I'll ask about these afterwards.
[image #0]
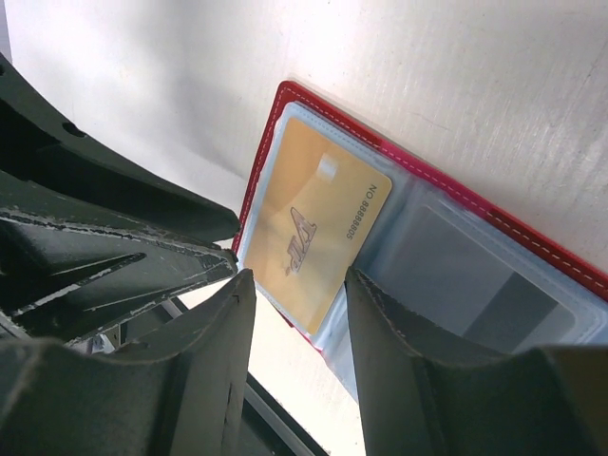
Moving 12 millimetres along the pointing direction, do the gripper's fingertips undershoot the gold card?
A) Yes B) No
A
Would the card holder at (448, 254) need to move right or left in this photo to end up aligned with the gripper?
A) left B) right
A
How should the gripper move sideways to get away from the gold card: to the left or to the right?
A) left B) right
A
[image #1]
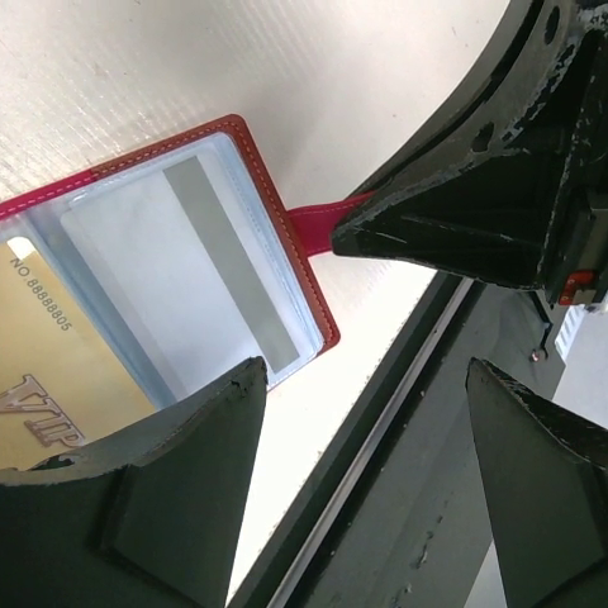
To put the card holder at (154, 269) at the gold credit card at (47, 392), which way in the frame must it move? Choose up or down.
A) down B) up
A
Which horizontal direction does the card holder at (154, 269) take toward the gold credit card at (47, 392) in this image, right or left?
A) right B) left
B
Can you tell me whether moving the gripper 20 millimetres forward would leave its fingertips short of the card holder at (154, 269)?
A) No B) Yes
B
